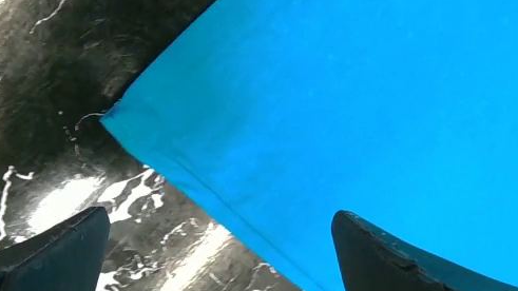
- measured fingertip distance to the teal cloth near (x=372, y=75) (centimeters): 14.0
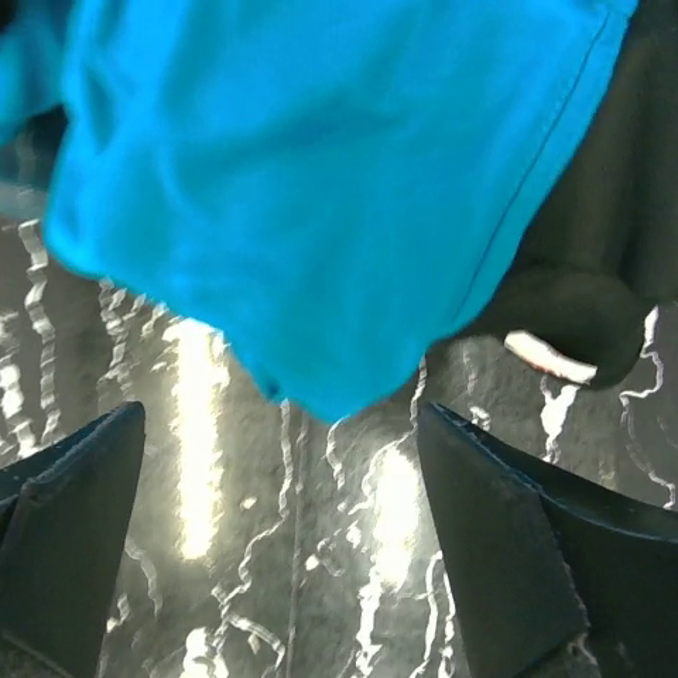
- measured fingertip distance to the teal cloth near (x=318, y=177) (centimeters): 6.5
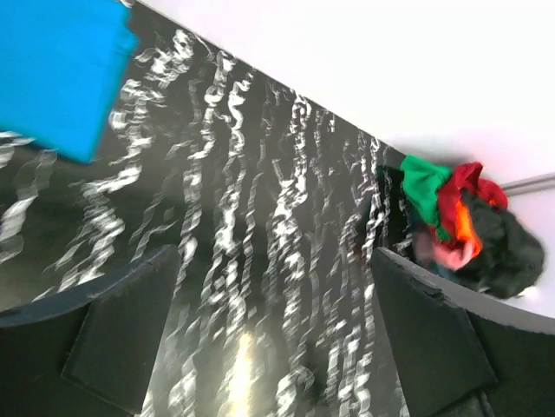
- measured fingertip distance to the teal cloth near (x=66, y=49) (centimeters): 41.9
